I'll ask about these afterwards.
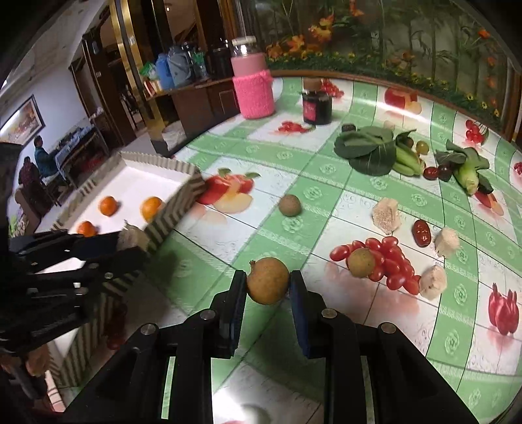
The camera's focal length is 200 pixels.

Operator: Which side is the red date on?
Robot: Right.
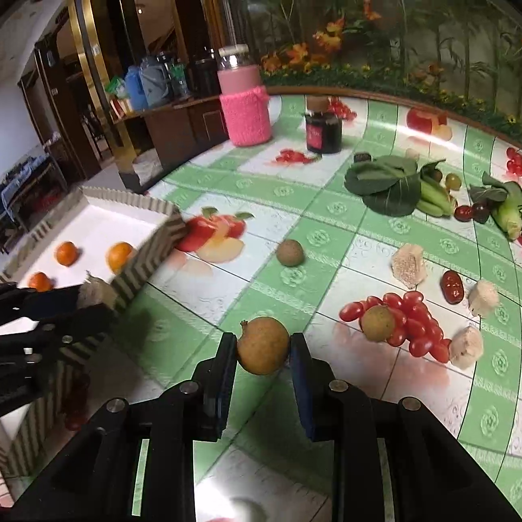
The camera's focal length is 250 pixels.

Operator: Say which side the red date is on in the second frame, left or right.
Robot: Right.
